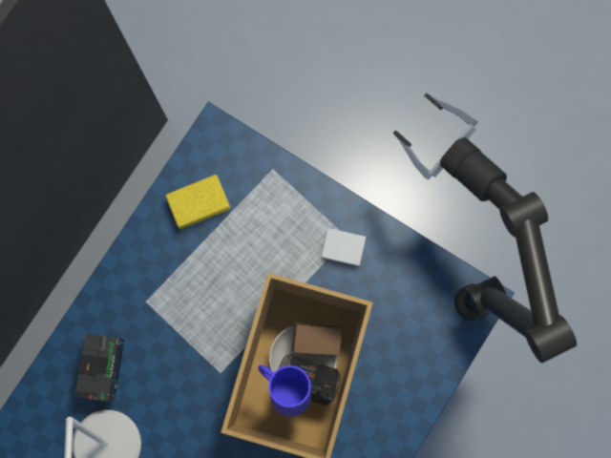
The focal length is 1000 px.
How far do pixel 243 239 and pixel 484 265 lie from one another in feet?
2.826

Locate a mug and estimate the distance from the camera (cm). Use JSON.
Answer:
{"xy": [287, 389], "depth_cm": 188.2}

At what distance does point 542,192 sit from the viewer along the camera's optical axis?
270.9 centimetres

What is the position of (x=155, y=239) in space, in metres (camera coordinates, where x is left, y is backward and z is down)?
(0.311, -2.073, 0.023)

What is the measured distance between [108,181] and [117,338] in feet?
2.273

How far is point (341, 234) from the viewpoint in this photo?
204.9cm

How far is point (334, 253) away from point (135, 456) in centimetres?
56.8

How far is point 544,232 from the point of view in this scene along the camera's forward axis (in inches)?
106.02

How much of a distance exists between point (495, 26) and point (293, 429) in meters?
1.351

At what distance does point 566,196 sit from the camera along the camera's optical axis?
270.8 centimetres

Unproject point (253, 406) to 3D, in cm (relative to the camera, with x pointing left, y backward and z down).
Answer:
(10.5, -201.8, 35.8)

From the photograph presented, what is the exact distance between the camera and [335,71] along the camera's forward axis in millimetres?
2761

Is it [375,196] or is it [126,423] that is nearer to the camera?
[126,423]

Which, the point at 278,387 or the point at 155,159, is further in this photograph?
the point at 155,159

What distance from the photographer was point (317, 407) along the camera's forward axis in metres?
2.018

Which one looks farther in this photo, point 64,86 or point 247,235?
point 247,235

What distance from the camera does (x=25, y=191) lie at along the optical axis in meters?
2.069

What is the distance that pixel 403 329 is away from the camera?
2045mm
